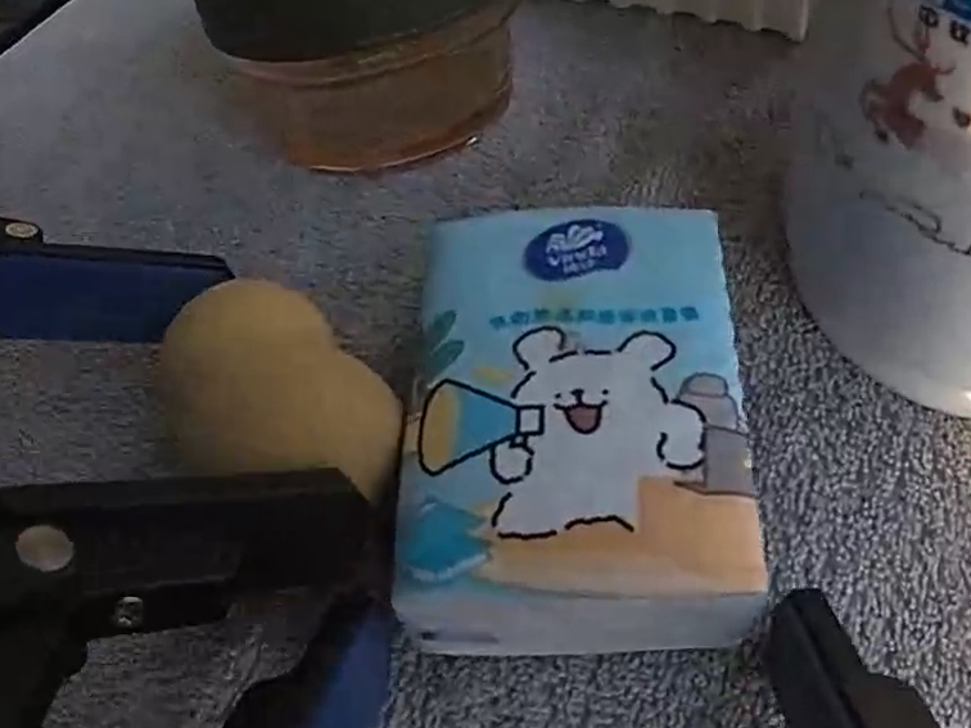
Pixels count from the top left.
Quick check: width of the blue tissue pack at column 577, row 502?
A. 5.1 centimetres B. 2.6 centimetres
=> A
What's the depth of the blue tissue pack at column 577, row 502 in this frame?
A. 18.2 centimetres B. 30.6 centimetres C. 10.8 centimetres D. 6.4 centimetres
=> C
